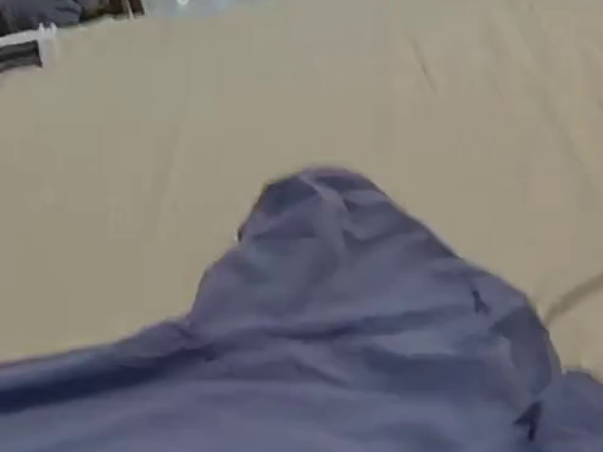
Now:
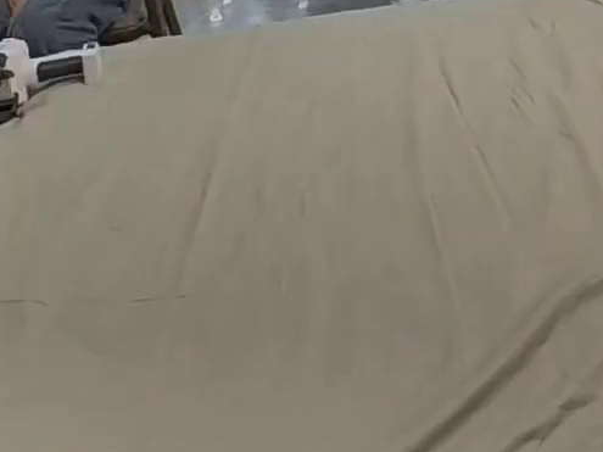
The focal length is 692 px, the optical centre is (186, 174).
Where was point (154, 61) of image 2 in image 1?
[113, 43]
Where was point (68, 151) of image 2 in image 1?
[23, 139]
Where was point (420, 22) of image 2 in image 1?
[390, 0]
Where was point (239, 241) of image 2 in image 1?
[201, 234]
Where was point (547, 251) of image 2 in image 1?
[534, 242]
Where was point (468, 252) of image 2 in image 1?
[449, 244]
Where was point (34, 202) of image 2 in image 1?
out of view
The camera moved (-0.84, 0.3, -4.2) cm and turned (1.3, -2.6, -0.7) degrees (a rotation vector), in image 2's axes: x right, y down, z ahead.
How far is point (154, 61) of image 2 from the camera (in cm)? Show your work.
Match in image 1: (113, 43)
Lens distortion: small
Corrected for the turn = (113, 43) rotated by (-1.3, 2.6, 0.7) degrees = (146, 59)
Disparity in x = 146 − 154 = -8 px, too small to triangulate
Depth by eye ≈ 112.1 cm
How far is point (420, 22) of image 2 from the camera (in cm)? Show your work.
Match in image 1: (390, 0)
Lens distortion: too large to triangulate
Depth by eye ≈ 101.5 cm
